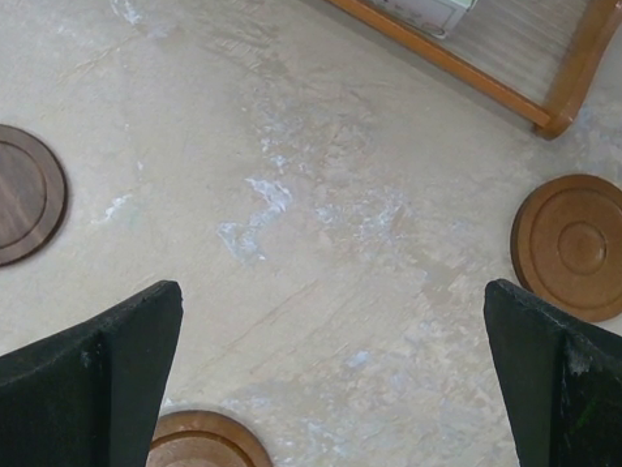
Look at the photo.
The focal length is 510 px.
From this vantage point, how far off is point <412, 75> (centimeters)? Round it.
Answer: It's about 37 cm away.
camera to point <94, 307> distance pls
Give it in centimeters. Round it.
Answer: Maybe 33 cm.
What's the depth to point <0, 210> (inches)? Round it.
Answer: It's 13 in away.
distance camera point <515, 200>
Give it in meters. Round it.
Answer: I'd say 0.37 m.
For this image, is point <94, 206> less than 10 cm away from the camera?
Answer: No.
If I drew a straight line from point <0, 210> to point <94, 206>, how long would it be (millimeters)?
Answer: Estimated: 54 mm.
